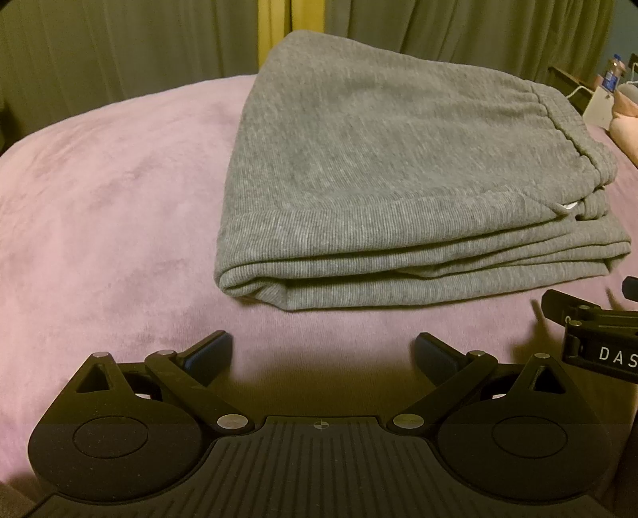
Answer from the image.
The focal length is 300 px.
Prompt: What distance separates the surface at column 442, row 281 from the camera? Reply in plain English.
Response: The surface at column 442, row 281 is at a depth of 163 mm.

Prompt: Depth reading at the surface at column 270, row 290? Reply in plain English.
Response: The range from the camera to the surface at column 270, row 290 is 147 mm.

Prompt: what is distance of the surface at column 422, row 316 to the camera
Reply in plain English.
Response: Looking through the camera, the surface at column 422, row 316 is about 163 mm away.

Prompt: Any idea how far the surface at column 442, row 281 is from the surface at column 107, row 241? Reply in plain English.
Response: A straight line from the surface at column 442, row 281 to the surface at column 107, row 241 would be 235 mm long.

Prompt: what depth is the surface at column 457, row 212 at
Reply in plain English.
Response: The estimated depth of the surface at column 457, row 212 from the camera is 138 mm.

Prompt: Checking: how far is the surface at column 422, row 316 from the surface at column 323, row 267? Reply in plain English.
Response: Taking depth into account, the surface at column 422, row 316 and the surface at column 323, row 267 are 68 mm apart.

